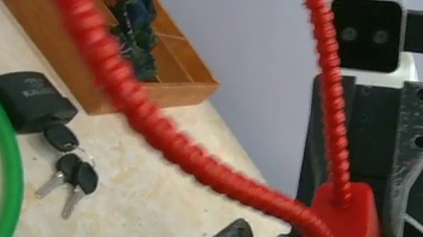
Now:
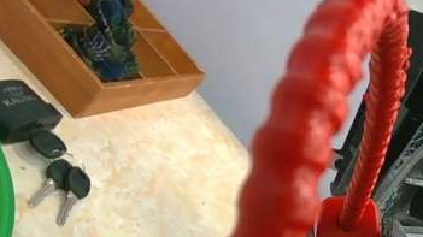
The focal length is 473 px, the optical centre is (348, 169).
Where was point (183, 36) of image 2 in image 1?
[201, 46]
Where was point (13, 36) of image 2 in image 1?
[39, 30]
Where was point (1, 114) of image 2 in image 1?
[19, 104]
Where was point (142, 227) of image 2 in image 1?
[144, 229]
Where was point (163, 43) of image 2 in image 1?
[181, 51]
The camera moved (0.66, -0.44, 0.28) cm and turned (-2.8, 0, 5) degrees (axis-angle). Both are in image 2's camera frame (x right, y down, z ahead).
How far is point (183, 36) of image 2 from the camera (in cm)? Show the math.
Match in image 1: (201, 46)
Lens distortion: small
With the camera's turn undone = (201, 46) rotated by (2.8, 0, -5) degrees = (188, 35)
Disparity in x = 188 − 183 = 5 px, too small to triangulate
Estimated depth ≈ 81.6 cm
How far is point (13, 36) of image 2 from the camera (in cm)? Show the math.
Match in image 1: (39, 30)
Lens distortion: too large to triangulate
Estimated depth ≈ 46.9 cm
